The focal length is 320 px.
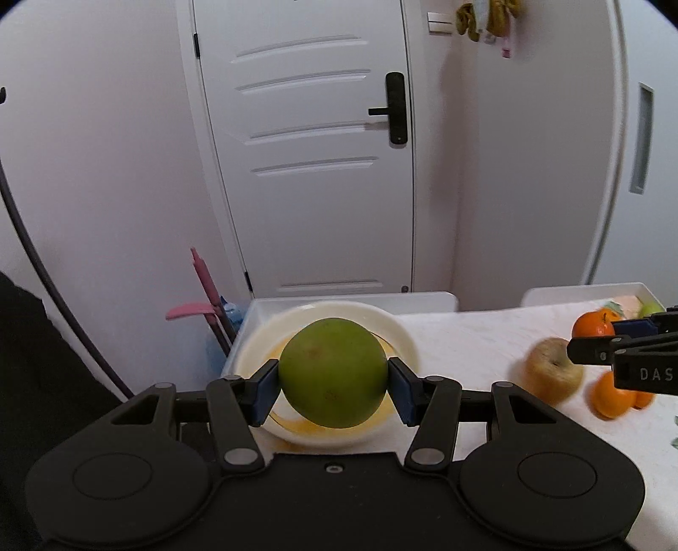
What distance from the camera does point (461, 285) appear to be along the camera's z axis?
1.243m

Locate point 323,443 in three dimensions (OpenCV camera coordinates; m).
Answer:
(-0.010, 0.128, 0.249)

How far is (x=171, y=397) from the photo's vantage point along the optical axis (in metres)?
0.086

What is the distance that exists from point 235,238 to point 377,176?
2.151 feet

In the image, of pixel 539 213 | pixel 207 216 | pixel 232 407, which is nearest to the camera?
pixel 232 407

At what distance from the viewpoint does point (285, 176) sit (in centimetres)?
115.7

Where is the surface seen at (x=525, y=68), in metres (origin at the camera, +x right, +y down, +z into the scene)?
(0.421, -0.497, 0.469)

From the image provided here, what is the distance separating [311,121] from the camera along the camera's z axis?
102.6 cm

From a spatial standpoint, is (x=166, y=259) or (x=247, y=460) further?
(x=166, y=259)

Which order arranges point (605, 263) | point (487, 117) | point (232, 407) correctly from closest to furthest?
point (232, 407) < point (605, 263) < point (487, 117)

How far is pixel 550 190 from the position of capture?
1.699ft

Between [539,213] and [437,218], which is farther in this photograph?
[437,218]

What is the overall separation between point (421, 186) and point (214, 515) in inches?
48.98

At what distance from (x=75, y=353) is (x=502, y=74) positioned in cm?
113.1

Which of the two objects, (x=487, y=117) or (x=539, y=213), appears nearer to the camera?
(x=539, y=213)

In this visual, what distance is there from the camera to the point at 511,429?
0.068 m

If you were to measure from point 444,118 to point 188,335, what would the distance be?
3.958ft

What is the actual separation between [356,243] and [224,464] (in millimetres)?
1291

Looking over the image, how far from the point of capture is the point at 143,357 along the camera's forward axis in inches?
30.24

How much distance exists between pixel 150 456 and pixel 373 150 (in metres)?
1.183

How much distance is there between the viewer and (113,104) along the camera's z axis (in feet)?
1.884

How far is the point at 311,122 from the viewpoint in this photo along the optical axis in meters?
1.030

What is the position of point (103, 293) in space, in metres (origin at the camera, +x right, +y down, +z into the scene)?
(-0.570, 0.000, 0.626)
